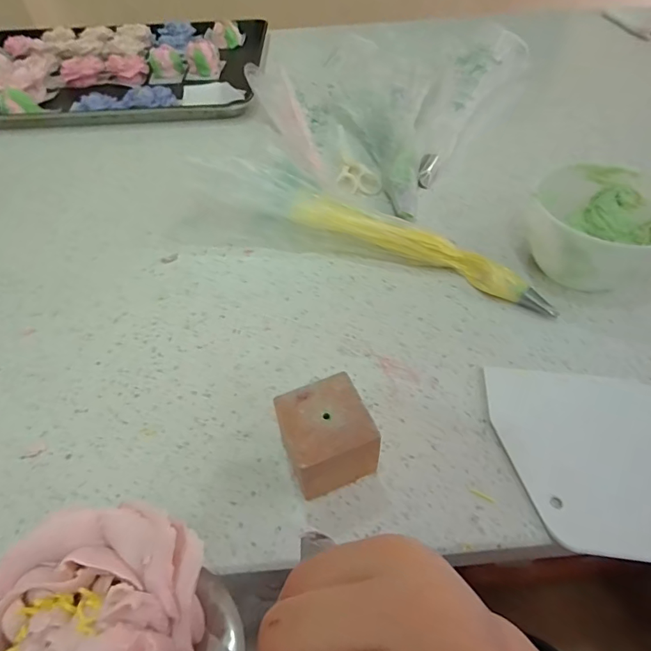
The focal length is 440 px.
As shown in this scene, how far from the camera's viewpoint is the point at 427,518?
0.884ft

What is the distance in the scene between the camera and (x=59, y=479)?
0.295 meters

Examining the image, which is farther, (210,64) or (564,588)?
(564,588)

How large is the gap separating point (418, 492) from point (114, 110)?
66.1 cm

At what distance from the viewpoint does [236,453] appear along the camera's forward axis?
0.303m

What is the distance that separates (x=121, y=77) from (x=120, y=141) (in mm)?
206

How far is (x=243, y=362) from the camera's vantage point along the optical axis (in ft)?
1.153

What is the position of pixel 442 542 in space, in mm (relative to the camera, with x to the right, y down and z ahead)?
(69, 128, 259)

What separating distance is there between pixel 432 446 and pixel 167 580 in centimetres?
21.7

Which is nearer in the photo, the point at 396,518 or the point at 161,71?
the point at 396,518

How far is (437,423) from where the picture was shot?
1.019 ft

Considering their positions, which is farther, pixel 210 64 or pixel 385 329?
pixel 210 64

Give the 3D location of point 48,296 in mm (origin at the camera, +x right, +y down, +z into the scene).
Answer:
(-260, -27, 412)

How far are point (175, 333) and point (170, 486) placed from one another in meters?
0.135

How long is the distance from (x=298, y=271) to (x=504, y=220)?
0.754 ft

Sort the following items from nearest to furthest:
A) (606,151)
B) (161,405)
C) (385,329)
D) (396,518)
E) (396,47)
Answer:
(396,518), (161,405), (385,329), (606,151), (396,47)

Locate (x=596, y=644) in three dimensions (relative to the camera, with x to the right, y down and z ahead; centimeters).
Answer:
(60.4, 71.2, 98.1)

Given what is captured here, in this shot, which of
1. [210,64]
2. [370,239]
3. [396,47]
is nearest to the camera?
[370,239]

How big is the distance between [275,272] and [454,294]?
16.7 centimetres

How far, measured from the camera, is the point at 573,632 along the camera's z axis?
1.023 meters

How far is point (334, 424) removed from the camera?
25.7 cm

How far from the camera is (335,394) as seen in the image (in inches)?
10.68

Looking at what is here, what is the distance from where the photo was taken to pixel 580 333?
36.3 cm
